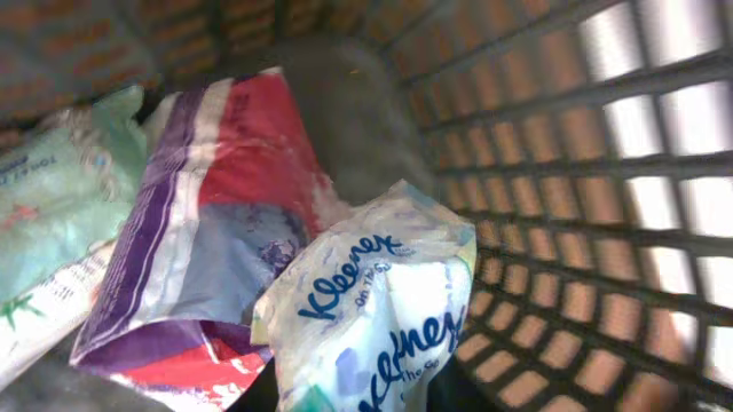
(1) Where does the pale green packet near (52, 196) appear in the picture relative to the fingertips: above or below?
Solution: above
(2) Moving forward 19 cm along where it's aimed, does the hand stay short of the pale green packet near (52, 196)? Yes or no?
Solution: no
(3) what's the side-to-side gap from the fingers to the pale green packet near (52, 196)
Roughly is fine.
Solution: left by 15 cm
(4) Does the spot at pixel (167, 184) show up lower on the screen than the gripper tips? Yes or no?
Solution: no
